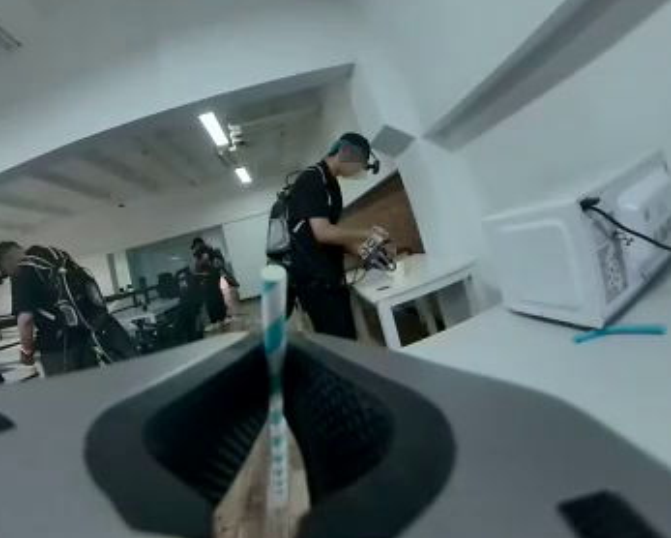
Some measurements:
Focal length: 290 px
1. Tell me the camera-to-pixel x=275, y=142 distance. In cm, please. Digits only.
456
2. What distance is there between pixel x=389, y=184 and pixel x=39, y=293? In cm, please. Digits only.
287
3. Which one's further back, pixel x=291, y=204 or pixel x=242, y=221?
pixel x=242, y=221
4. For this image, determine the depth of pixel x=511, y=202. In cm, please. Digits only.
135
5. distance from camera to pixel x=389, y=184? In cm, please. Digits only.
276
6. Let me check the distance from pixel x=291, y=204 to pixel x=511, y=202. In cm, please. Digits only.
111
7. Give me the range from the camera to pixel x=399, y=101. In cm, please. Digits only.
160
